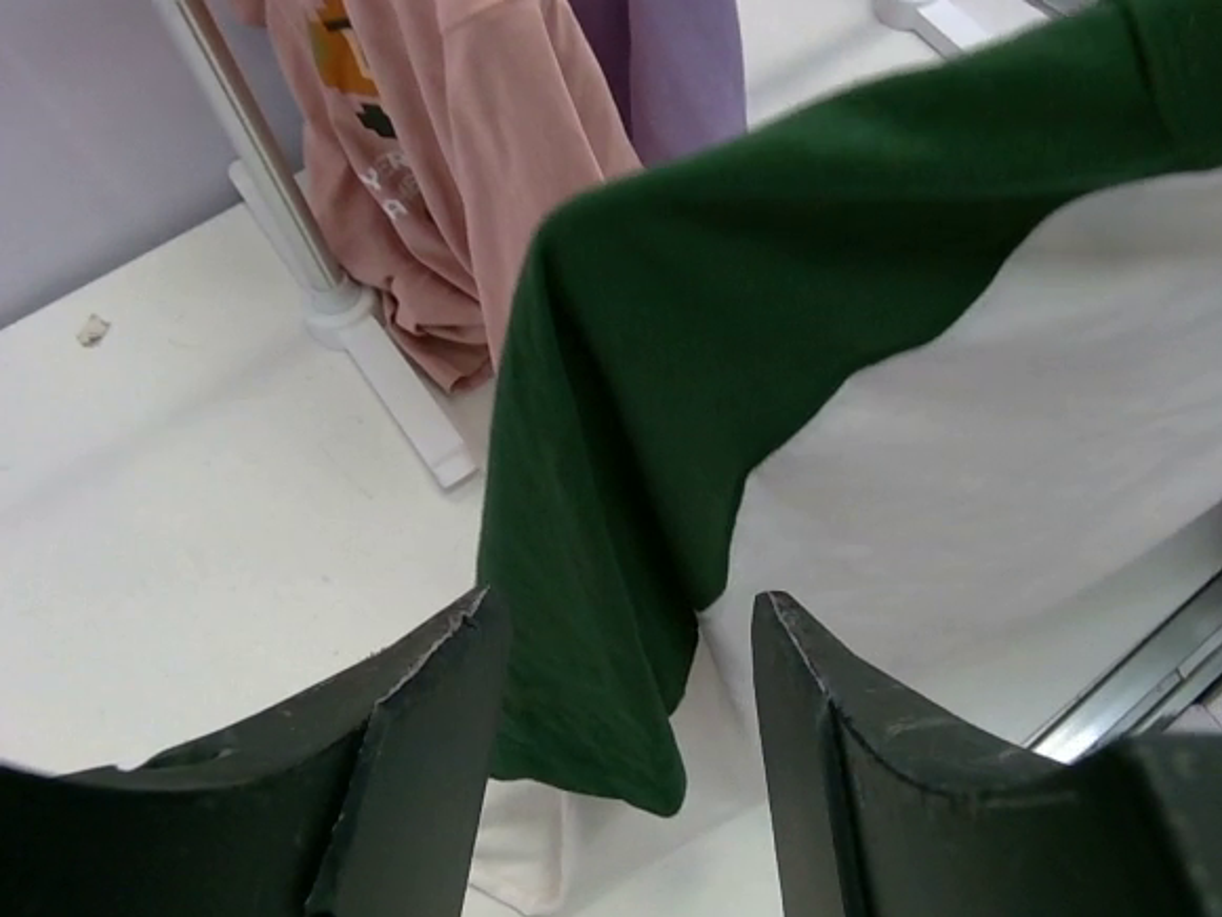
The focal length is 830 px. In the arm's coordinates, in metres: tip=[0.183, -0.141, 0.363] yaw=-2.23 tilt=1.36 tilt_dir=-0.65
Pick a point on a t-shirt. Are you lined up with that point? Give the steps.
T-shirt: pixel (909, 358)
Spot straight below the gripper: (658, 761)
Error right in the image ≈ 0.071 m
Error up in the image ≈ 0.086 m
Image right, in the arm's axes = (cos(yaw), sin(yaw)) = (cos(-2.23), sin(-2.23)) = (-0.612, -0.790)
Image up, in the arm's axes = (-sin(yaw), cos(yaw)) = (0.790, -0.612)
Move = error right · image right + error up · image up = 0.071 · (-0.612, -0.790) + 0.086 · (0.790, -0.612) = (0.024, -0.109) m
New position = tip + move = (0.183, -0.141) + (0.024, -0.109) = (0.207, -0.250) m
Length of the move = √(0.024² + (-0.109)²) = 0.112 m
Lined up (within 0.02 m)? 0.112 ≥ 0.02, so no
